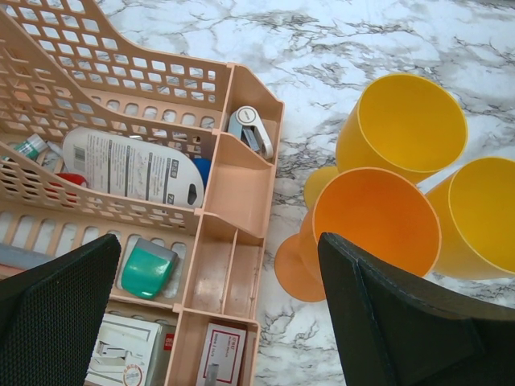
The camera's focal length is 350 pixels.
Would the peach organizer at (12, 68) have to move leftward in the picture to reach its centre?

No.

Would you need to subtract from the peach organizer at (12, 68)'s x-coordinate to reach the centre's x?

No.

